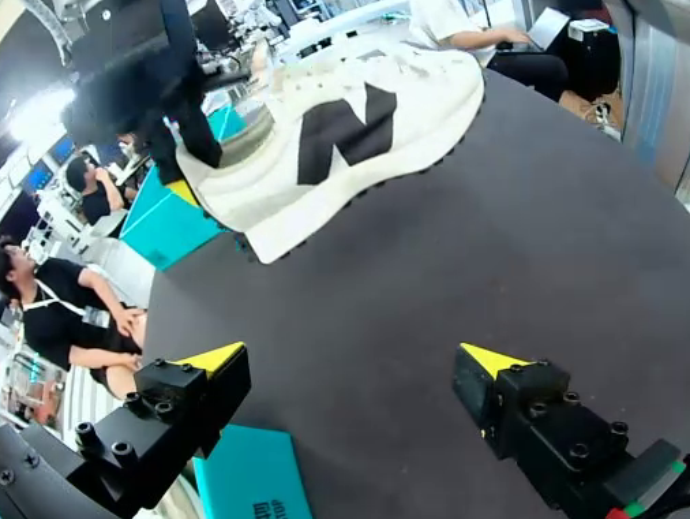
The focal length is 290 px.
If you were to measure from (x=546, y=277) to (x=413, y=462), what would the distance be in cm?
24.3

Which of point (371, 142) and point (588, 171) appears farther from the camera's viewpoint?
point (588, 171)

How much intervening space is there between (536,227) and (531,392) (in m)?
0.319

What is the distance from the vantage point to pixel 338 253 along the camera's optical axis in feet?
1.347

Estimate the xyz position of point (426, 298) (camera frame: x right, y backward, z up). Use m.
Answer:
(0.093, -0.322, -0.046)

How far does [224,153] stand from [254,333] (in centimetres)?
26.9

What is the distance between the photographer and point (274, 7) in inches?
91.27

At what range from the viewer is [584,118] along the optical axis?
4.059 feet

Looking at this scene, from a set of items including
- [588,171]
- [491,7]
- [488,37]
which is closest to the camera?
[588,171]

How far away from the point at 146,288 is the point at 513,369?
2.765 metres

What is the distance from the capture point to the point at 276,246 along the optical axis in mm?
236

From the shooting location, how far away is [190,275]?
1.756 ft

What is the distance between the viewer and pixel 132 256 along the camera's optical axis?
259.3 cm

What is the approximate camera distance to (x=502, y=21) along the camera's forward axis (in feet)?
4.018

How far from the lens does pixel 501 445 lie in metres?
0.062

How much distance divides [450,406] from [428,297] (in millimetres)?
128

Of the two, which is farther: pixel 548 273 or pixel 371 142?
pixel 548 273

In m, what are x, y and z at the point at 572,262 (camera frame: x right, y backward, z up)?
(0.265, -0.261, -0.009)

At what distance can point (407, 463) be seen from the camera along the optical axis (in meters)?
0.230

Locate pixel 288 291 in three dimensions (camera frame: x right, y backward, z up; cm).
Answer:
(-8.1, -40.9, -4.7)

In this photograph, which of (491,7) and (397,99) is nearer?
(397,99)

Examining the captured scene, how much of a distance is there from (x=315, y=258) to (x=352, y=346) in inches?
5.88

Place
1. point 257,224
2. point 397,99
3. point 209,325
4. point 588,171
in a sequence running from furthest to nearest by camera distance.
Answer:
point 209,325 → point 588,171 → point 257,224 → point 397,99
